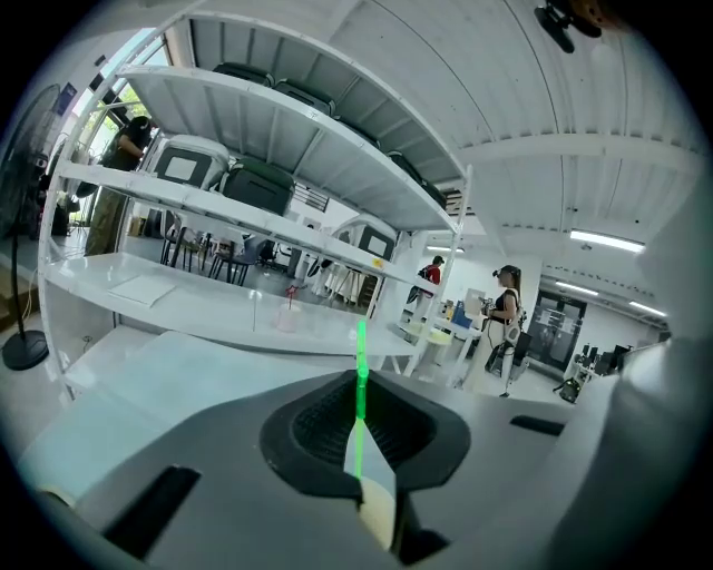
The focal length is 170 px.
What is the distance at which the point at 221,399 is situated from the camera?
0.23 m

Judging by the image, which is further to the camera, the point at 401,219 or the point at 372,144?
the point at 401,219

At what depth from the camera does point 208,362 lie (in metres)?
0.29

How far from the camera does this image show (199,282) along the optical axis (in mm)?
715

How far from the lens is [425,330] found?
106.8 cm

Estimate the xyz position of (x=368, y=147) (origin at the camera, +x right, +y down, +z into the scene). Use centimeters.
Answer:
(4.4, -55.9, 56.5)

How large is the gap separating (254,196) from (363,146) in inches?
18.89

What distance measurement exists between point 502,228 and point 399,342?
365.3cm

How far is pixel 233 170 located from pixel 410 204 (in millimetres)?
914

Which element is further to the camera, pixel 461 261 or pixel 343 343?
pixel 461 261

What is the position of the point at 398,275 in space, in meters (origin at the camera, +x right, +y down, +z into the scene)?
(0.200, -0.050, 0.804)

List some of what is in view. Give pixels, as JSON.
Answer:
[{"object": "star stick", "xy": [361, 374]}]

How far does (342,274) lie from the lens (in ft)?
12.11

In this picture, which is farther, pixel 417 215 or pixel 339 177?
pixel 417 215

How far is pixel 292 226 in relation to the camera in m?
0.51

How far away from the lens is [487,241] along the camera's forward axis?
131.17 inches

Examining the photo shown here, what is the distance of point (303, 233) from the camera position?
1.740 feet

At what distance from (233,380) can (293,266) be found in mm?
5226
